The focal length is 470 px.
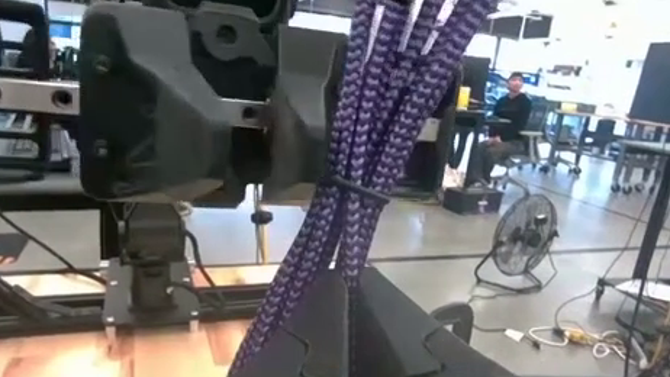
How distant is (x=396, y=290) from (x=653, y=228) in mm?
3415

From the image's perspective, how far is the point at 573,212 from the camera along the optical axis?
5.002 m

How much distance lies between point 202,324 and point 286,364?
0.624 m

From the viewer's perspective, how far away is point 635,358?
2.311 meters

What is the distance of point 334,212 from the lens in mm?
107

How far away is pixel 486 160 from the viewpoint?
4807 mm

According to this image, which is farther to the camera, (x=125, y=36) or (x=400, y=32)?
(x=125, y=36)

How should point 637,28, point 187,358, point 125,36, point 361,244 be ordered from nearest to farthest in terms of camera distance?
point 361,244
point 125,36
point 187,358
point 637,28

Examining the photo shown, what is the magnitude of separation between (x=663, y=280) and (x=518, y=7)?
11.010 ft

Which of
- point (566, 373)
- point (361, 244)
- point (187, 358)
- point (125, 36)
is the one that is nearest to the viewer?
point (361, 244)

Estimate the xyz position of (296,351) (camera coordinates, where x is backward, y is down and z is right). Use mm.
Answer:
(-65, 23, -5)

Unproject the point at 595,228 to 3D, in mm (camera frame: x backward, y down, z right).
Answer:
(-4560, 379, 2430)

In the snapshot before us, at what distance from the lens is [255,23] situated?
0.179 m

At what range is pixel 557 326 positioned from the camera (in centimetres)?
259.0

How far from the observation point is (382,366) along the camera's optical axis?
0.074 m

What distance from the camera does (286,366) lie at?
61mm

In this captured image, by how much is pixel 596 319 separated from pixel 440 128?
3.045 m

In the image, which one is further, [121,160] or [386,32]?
[121,160]

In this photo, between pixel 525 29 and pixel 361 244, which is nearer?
pixel 361 244

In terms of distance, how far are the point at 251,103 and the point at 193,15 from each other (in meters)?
0.040

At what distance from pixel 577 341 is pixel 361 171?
2.775m

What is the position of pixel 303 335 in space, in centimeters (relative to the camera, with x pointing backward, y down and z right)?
(-7.1, 2.2, -0.5)

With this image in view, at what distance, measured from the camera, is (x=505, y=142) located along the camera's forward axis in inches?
188.55
